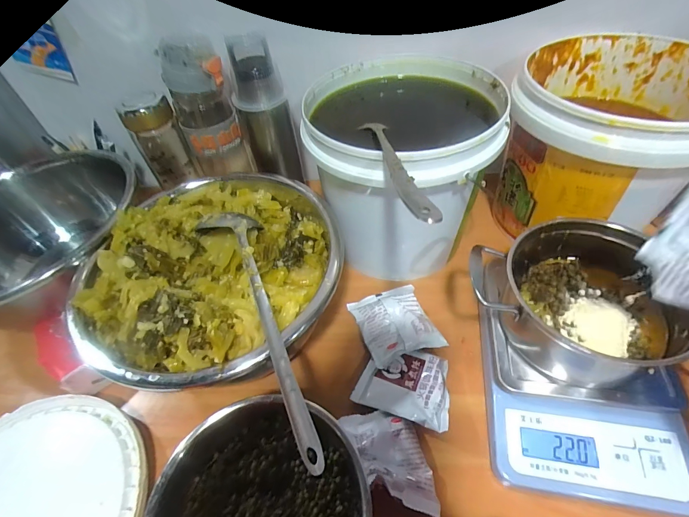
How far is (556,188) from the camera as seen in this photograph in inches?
14.96

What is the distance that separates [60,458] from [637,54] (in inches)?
32.63

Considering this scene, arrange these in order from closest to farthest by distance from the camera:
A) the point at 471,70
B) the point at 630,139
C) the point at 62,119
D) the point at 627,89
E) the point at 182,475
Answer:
the point at 182,475 → the point at 630,139 → the point at 471,70 → the point at 627,89 → the point at 62,119

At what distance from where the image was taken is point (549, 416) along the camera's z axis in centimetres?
31.8

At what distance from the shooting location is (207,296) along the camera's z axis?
1.074ft

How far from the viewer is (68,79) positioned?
47.2cm

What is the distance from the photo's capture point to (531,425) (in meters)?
0.31

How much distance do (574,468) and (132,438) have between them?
409 mm

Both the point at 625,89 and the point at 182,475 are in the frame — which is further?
the point at 625,89

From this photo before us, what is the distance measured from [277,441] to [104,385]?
0.23 m

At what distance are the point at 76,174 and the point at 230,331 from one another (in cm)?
32.8

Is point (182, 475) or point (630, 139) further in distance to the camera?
point (630, 139)

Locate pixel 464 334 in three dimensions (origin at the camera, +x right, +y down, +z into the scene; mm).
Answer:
(138, 87, 402)

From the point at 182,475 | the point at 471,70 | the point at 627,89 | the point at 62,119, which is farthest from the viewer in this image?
the point at 62,119

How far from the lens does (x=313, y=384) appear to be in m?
0.37

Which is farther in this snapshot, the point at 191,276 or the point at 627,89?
the point at 627,89

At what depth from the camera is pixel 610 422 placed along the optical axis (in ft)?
1.02

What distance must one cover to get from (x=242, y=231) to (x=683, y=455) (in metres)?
0.43

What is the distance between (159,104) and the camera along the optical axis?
438 millimetres

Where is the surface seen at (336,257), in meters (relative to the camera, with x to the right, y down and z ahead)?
(-0.008, -0.001, 0.351)

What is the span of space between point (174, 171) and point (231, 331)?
387mm

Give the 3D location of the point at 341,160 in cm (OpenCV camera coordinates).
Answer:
(-0.2, -9.0, 32.0)

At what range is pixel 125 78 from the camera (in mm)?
543
